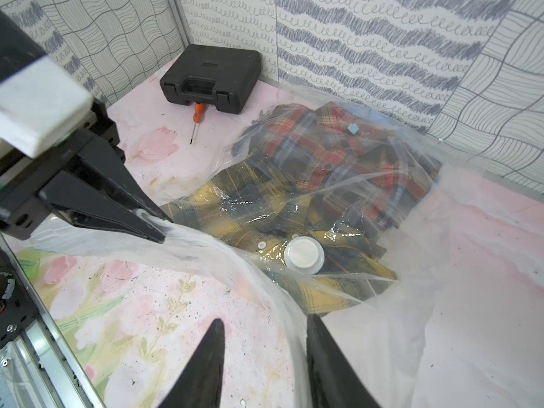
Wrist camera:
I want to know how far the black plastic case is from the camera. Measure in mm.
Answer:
Around 598 mm
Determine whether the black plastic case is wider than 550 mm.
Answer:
No
